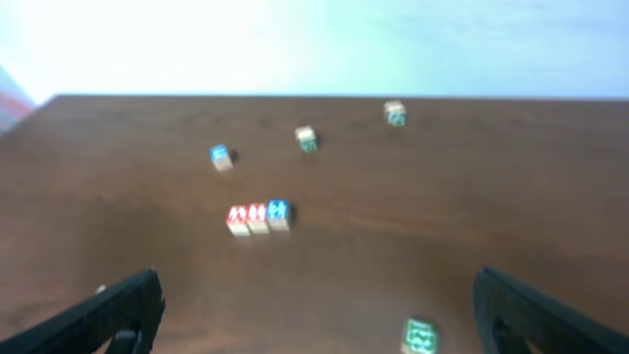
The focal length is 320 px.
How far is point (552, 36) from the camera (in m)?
0.55
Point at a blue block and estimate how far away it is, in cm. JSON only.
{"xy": [219, 152], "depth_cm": 59.2}
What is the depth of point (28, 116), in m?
0.87
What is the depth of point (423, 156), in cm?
55.6
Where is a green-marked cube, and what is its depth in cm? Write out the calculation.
Location: (416, 329)
Opposite edges: (404, 336), (437, 336)
Size in pixels = 437 - 404 = 33 px
Actual size ≈ 3.5 cm
Distance from the camera = focal length · actual size / size in pixels = 320 · 3.5 / 33 = 33.9 cm
